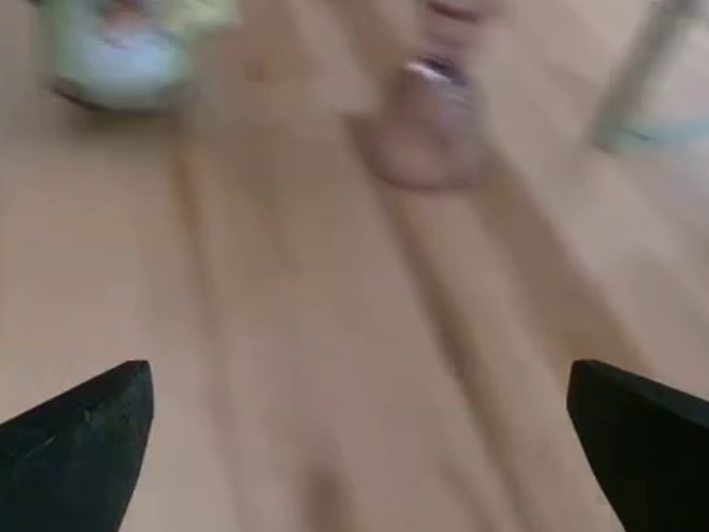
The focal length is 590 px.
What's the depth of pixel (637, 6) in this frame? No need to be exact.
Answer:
Roughly 19 inches.
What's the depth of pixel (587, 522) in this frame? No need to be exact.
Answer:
Roughly 8 inches.
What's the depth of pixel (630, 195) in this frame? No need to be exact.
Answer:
Roughly 13 inches.
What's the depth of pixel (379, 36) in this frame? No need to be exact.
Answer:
Roughly 16 inches.
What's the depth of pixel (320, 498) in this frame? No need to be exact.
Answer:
Roughly 8 inches.
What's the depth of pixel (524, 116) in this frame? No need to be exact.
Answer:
Roughly 15 inches.
